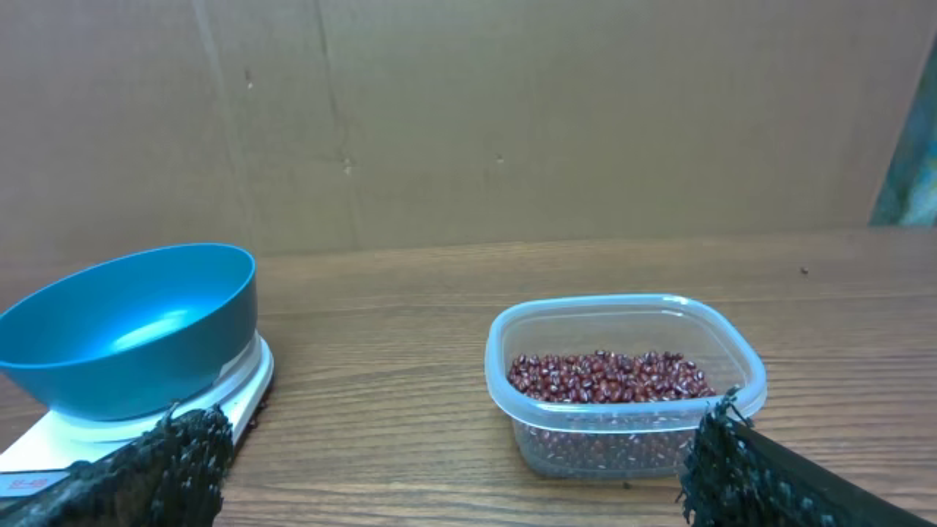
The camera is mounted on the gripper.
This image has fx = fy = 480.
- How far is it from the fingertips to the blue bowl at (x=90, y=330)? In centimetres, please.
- about 41.2 centimetres
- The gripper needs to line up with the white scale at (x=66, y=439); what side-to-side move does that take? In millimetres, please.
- left by 273 millimetres
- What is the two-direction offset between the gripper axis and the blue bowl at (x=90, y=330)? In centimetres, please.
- left by 30.1 centimetres / down by 13.5 centimetres
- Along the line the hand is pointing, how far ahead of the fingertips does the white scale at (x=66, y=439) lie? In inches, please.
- about 6.6 inches
